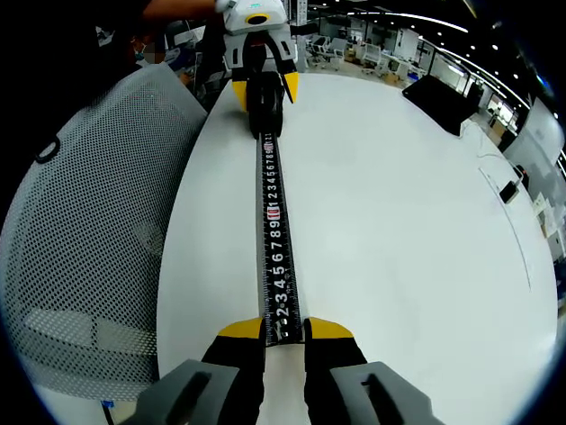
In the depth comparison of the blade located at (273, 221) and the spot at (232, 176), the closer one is the blade located at (273, 221).
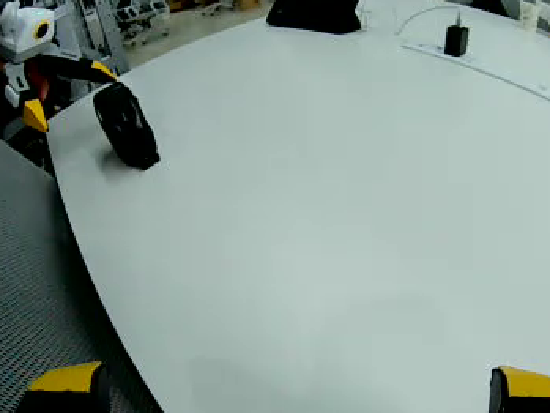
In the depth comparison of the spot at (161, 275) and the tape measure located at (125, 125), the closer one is the spot at (161, 275).
